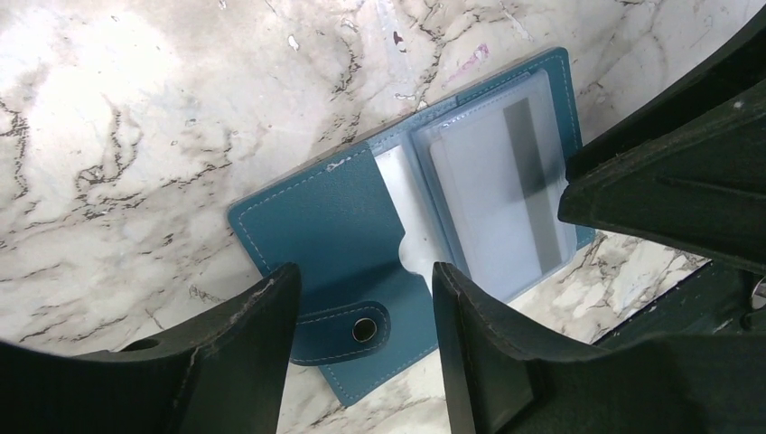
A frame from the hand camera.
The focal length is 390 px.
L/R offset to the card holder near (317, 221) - Left by 2 centimetres
